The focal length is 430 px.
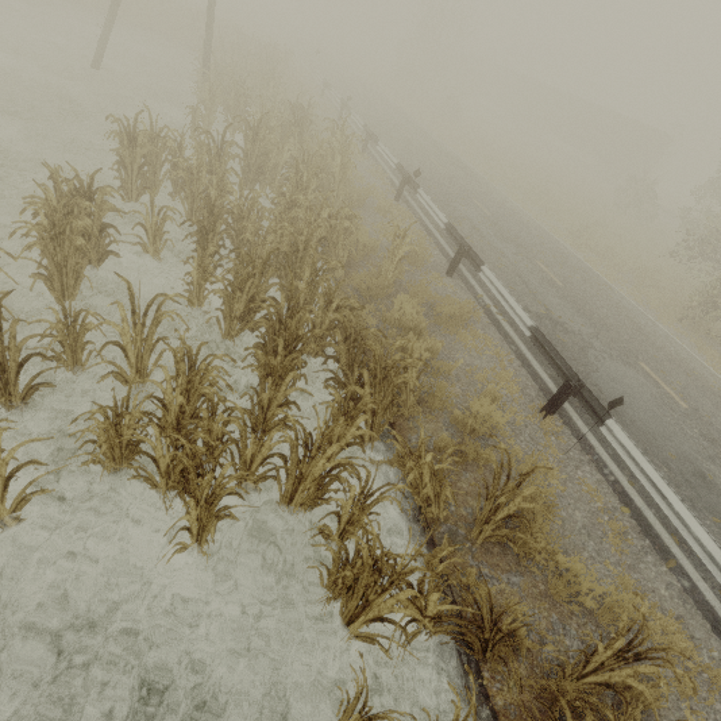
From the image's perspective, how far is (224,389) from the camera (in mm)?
6594

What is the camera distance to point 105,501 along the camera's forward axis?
478 cm

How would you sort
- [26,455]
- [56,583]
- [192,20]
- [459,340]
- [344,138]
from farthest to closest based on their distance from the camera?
[192,20]
[344,138]
[459,340]
[26,455]
[56,583]

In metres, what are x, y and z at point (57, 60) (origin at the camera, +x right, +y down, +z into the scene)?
(-11.05, -10.94, 15.74)

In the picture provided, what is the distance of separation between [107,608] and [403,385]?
14.3 ft

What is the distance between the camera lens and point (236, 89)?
1540cm

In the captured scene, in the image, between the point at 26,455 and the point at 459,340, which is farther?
the point at 459,340

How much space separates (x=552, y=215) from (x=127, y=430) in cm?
2283

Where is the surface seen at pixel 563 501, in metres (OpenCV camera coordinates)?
(3.06, 2.13, 6.53)

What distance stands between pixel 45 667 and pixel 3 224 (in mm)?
7566

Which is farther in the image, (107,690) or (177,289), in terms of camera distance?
(177,289)

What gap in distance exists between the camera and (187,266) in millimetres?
8668

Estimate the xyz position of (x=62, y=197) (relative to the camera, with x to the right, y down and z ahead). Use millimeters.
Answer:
(-4230, -2310, 6113)

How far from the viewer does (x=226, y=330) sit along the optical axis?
6937 mm

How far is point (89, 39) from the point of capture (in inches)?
759

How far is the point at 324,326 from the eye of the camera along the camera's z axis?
276 inches

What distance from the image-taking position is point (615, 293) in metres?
15.0

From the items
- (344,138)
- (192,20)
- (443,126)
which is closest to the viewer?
(344,138)

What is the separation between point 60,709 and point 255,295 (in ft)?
17.0

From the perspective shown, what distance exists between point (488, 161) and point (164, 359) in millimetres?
27073

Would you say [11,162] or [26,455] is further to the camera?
[11,162]

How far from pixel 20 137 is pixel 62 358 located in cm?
849

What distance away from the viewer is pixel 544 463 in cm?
706
